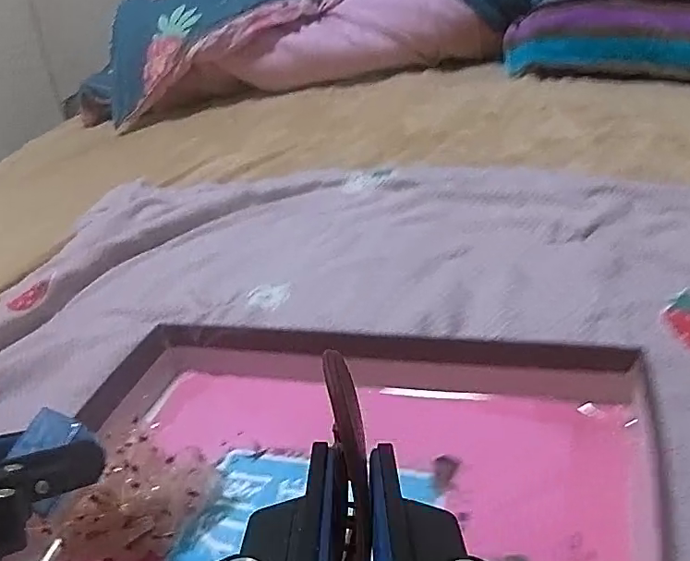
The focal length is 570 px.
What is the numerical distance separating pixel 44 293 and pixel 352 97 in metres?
0.724

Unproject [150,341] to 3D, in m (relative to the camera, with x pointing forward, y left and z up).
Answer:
(0.356, 0.128, -0.039)

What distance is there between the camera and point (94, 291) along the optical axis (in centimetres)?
48.3

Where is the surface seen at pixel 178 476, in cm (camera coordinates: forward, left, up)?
(25.5, 8.1, -9.4)

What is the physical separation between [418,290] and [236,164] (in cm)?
47.1

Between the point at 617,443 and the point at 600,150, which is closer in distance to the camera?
the point at 617,443

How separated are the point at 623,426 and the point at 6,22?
2931 millimetres

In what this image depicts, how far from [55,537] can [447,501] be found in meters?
0.193

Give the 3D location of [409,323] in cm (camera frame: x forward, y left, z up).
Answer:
(37.0, -4.2, -2.8)

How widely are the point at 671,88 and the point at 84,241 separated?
0.950 meters

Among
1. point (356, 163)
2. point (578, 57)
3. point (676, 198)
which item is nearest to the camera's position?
point (676, 198)

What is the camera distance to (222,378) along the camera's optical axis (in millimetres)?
362

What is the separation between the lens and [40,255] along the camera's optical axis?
2.101 feet

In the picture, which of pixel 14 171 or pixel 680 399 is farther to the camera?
pixel 14 171

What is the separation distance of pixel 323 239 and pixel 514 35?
759mm

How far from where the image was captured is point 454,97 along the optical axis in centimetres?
91.5

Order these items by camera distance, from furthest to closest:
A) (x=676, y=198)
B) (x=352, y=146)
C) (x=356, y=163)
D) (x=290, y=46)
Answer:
1. (x=290, y=46)
2. (x=352, y=146)
3. (x=356, y=163)
4. (x=676, y=198)

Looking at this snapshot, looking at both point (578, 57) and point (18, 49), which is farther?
point (18, 49)

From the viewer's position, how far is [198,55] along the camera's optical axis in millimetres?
1124

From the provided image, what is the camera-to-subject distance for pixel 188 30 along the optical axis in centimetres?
112.0

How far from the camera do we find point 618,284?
0.369 meters

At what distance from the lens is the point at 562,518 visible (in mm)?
228

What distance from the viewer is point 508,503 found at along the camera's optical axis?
0.241 metres
